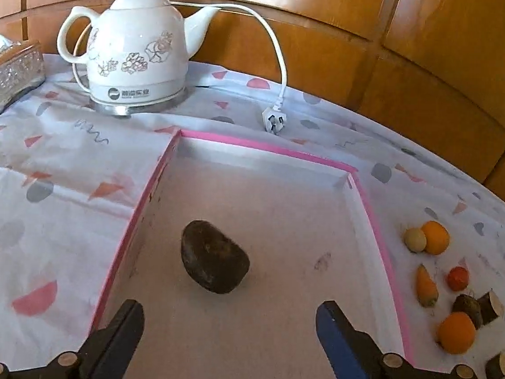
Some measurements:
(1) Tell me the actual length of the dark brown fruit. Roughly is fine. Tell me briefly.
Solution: 5cm or so.
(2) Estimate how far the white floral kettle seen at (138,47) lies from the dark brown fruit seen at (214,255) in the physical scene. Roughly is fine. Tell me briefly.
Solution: Somewhere around 27cm.
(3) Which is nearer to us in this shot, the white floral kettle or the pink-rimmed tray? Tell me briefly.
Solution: It looks like the pink-rimmed tray is nearer.
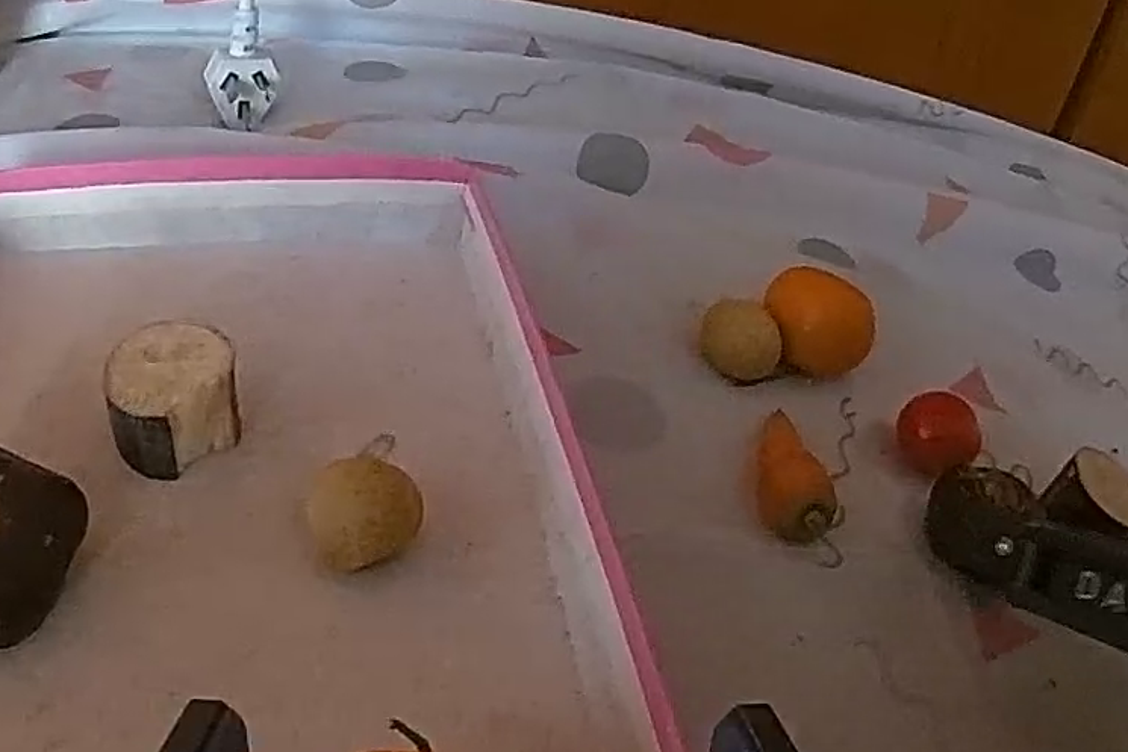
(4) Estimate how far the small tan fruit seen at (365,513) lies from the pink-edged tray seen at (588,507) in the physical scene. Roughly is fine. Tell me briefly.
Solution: Somewhere around 5cm.
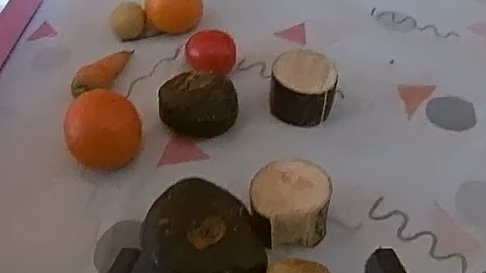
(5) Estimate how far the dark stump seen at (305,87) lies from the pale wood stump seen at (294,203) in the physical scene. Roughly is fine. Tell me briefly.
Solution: Somewhere around 7cm.
